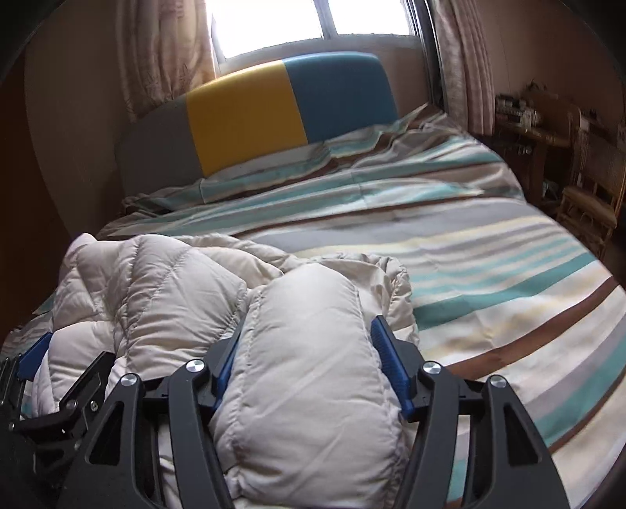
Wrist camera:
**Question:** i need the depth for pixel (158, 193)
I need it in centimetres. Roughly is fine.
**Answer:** 70 centimetres

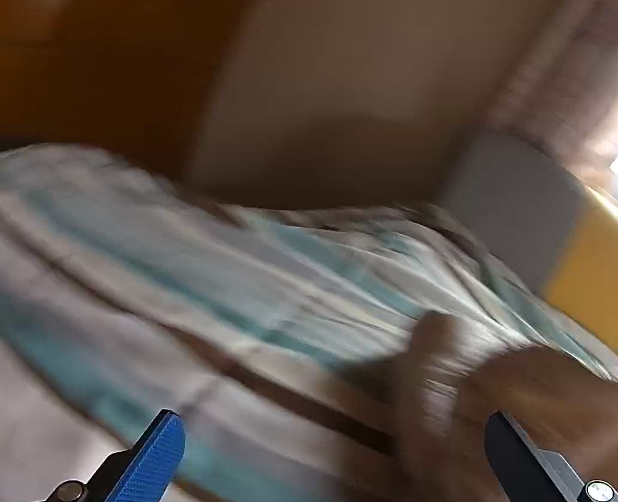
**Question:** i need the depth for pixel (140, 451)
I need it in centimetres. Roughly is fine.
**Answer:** 8 centimetres

